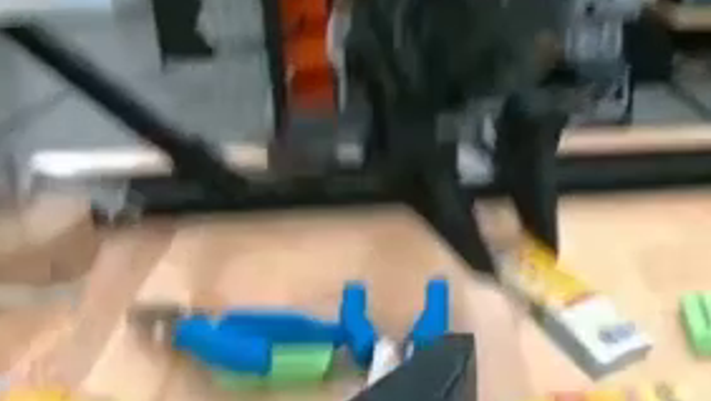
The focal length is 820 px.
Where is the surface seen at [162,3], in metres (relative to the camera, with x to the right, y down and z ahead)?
(-0.991, -1.050, 4.737)

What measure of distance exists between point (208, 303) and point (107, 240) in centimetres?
14.4

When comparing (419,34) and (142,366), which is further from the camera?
(142,366)

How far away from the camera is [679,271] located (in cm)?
51.7

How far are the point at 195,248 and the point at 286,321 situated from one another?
0.18 meters

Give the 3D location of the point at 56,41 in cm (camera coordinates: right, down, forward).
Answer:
(-20.7, -11.3, 64.7)

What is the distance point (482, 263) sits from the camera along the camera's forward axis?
381 mm

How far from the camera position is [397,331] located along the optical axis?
0.49 m

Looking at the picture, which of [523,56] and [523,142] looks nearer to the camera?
[523,56]

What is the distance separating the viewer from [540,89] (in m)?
0.39

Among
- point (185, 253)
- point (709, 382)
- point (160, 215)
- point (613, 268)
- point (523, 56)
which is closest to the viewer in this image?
point (523, 56)

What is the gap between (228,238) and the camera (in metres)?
0.64

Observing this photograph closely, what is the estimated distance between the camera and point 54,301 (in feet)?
1.85

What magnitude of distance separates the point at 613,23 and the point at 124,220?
183.0 centimetres

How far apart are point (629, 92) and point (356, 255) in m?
1.89

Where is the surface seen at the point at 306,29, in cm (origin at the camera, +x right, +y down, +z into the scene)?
(-14.1, -54.3, 270.9)

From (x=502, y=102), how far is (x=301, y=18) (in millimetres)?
2387

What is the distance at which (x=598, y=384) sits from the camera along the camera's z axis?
0.41m

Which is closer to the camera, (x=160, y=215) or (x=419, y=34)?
(x=419, y=34)

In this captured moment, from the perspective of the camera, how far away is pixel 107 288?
572 mm

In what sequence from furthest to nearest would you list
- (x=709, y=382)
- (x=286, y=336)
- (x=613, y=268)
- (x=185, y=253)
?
(x=185, y=253) > (x=613, y=268) > (x=286, y=336) > (x=709, y=382)

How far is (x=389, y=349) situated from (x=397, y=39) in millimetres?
164

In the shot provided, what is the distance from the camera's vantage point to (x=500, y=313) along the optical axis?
0.49m
